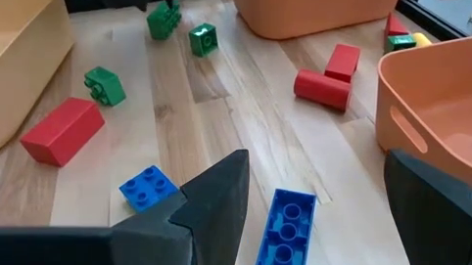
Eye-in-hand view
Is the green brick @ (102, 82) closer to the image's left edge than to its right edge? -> Yes.
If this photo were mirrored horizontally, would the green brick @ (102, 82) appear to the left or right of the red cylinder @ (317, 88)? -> Right.
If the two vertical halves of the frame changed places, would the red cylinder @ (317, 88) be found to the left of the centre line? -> Yes.
